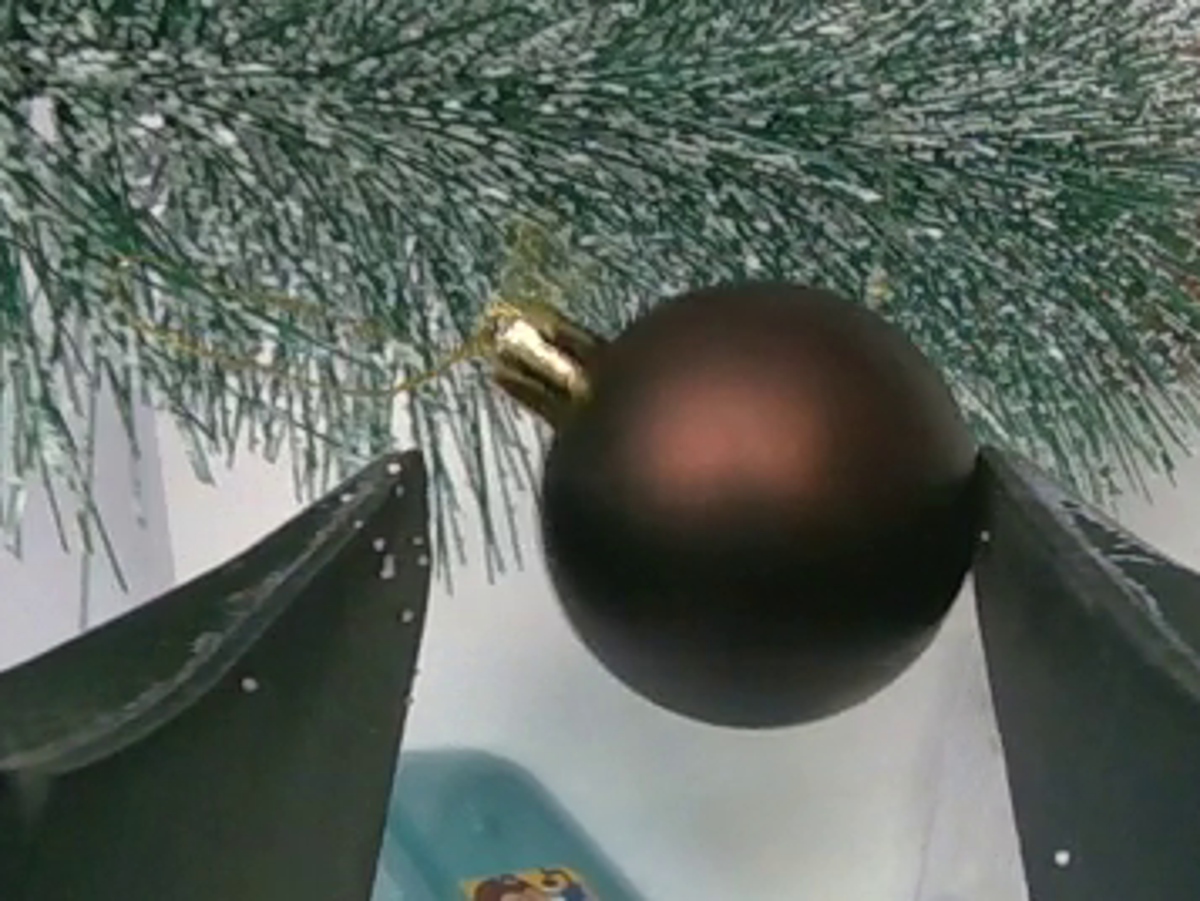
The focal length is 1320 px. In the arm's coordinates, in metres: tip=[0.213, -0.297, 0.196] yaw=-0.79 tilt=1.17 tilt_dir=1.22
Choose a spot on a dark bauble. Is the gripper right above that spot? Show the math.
Dark bauble: pixel (761, 499)
Going straight down, the gripper lands at: (701, 481)
Error right in the picture: about 0.017 m
Error up in the picture: about -0.001 m
Picture right, in the arm's axes = (cos(yaw), sin(yaw)) = (cos(-0.79), sin(-0.79)) = (0.704, -0.710)
Picture up, in the arm's axes = (-sin(yaw), cos(yaw)) = (0.710, 0.704)
Move = error right * picture right + error up * picture up = 0.017 * (0.704, -0.710) + (-0.001) * (0.710, 0.704) = (0.011, -0.013) m
New position = tip + move = (0.213, -0.297) + (0.011, -0.013) = (0.224, -0.310) m
Distance to move = sqrt(0.011^2 + (-0.013)^2) = 0.017 m
Lined up (within 0.02 m)? 0.017 < 0.02, so yes
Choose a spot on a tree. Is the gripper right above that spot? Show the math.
Tree: pixel (179, 79)
Going straight down, the gripper lands at: (701, 481)
Error right in the picture: about -0.032 m
Error up in the picture: about 0.044 m
Picture right, in the arm's axes = (cos(yaw), sin(yaw)) = (cos(-0.79), sin(-0.79)) = (0.704, -0.710)
Picture up, in the arm's axes = (-sin(yaw), cos(yaw)) = (0.710, 0.704)
Move = error right * picture right + error up * picture up = -0.032 * (0.704, -0.710) + 0.044 * (0.710, 0.704) = (0.009, 0.054) m
New position = tip + move = (0.213, -0.297) + (0.009, 0.054) = (0.222, -0.243) m
Distance to move = sqrt(0.009^2 + 0.054^2) = 0.055 m
Lined up (within 0.02 m)? 0.055 >= 0.02, so no
